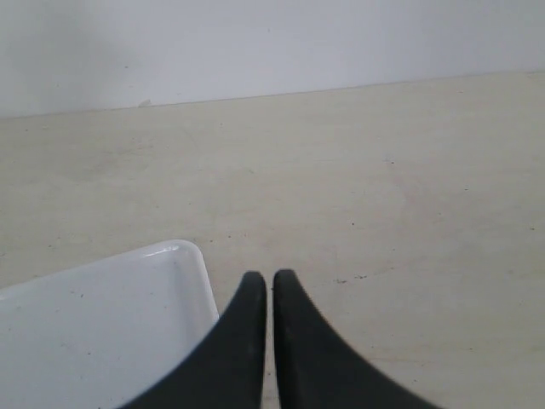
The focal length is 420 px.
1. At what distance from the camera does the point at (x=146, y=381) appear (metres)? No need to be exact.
Approx. 0.30 m
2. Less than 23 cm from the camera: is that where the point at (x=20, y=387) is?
No
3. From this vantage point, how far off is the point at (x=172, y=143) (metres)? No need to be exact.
Approx. 0.59 m
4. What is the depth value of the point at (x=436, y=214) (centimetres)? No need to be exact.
Approx. 41 cm
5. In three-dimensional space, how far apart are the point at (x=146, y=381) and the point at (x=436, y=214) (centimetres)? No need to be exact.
Approx. 30 cm
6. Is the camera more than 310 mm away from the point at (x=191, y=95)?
Yes
